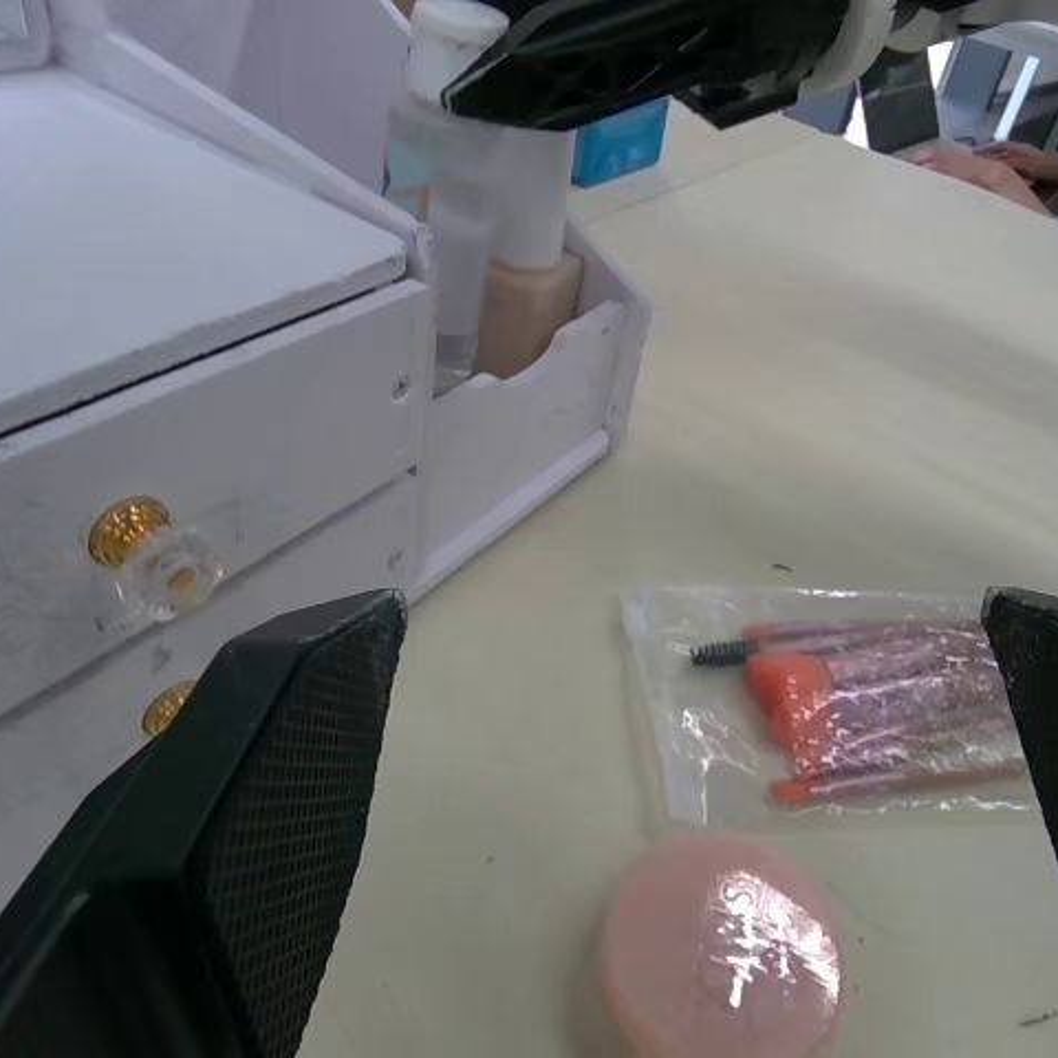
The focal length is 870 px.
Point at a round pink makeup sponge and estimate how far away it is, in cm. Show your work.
Pixel: (719, 953)
Endpoints: (600, 946), (836, 946)
Size in the image = 836 - 600 = 236 px
True size: about 5.5 cm
Depth = focal length * true size / size in the image = 870 * 5.5 / 236 = 20.3 cm
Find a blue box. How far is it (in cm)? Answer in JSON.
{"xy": [622, 144], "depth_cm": 54.8}
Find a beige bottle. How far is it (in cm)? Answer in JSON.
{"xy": [534, 276], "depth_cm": 28.3}
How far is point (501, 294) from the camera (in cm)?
27.9
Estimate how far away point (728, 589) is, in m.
0.295
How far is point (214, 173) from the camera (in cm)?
20.3
